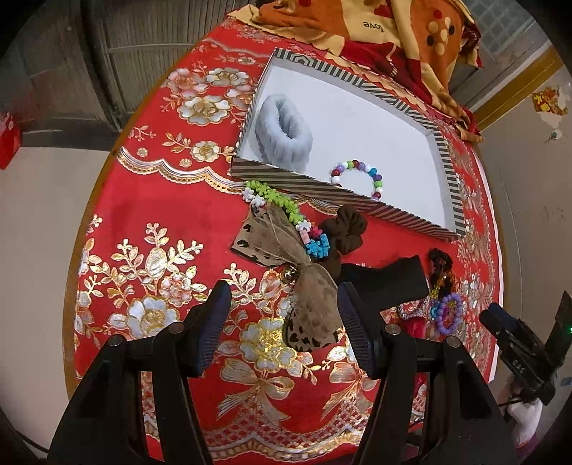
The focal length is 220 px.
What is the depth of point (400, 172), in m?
0.279
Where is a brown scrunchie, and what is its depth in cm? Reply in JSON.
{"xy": [344, 230], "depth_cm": 18.9}
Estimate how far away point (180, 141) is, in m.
0.201
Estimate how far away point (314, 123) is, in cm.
25.4
